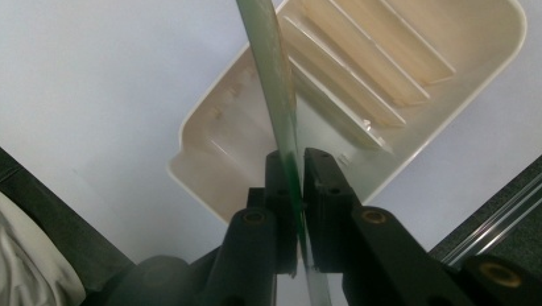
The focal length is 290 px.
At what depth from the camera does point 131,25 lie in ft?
0.908

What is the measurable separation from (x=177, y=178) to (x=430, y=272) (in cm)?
18.1

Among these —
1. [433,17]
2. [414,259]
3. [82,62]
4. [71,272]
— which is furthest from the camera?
[71,272]

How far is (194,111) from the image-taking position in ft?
0.779

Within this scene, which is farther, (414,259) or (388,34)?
(388,34)

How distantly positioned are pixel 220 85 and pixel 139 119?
107 mm

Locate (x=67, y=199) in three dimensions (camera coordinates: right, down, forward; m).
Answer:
(-0.223, 0.052, 0.313)

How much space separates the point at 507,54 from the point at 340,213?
191mm

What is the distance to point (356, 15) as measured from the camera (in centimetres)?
24.5

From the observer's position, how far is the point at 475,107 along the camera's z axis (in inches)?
10.64

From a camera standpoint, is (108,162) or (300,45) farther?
(108,162)

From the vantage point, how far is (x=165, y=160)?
11.69 inches

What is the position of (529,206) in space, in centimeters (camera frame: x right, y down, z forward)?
(91.8, 19.0, 100.5)

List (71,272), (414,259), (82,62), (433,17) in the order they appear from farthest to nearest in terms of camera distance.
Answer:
(71,272) > (82,62) > (433,17) > (414,259)

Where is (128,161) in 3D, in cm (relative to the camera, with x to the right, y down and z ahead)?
(-14.9, 0.9, 30.0)

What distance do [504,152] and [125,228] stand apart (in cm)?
39.7

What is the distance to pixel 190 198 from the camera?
0.302m

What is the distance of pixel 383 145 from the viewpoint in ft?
0.789

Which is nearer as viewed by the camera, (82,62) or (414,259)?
(414,259)

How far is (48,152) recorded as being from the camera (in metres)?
0.305

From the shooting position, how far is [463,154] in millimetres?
278

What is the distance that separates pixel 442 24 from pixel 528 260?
1.266 metres

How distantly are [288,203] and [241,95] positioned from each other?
0.210 m
